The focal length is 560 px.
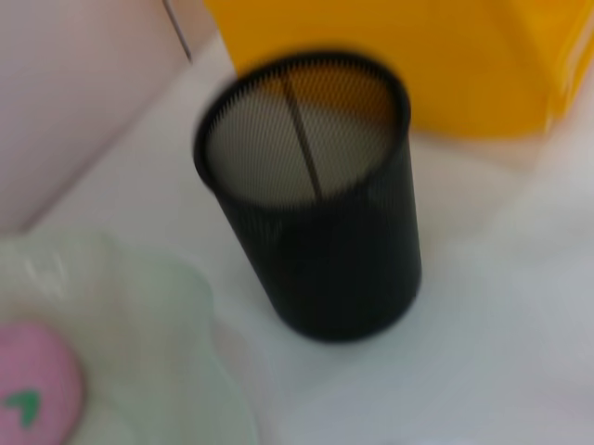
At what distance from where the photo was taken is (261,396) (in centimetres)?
26.7

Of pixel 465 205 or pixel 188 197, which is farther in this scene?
pixel 188 197

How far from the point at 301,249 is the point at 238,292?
99 mm

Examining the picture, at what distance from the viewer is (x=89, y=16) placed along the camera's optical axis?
34.9 centimetres

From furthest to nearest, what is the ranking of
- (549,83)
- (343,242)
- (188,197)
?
(188,197) → (549,83) → (343,242)

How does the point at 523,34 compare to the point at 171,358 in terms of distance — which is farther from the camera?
the point at 171,358

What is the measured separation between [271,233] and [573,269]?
15.1cm

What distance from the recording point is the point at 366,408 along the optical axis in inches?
9.91

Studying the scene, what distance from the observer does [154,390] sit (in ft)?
0.92

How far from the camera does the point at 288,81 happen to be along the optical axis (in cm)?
24.5

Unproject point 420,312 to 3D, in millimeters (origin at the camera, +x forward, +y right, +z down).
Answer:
(272, 62, 42)

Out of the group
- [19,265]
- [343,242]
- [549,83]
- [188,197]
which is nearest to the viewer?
[343,242]

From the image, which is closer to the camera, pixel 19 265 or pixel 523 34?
pixel 523 34

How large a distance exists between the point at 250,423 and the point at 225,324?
0.06m

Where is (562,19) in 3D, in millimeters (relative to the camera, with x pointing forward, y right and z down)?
(270, 129, -98)

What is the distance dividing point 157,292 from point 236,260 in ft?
0.16

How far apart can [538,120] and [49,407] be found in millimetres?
264

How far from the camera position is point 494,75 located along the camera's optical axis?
0.880ft

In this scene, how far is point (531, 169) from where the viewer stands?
0.999 feet

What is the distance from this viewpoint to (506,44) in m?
0.25

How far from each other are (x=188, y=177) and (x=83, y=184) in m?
0.08

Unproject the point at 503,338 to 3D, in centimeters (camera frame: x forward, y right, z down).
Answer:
(25.5, 9.5, 5.1)

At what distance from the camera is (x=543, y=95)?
26.0 cm
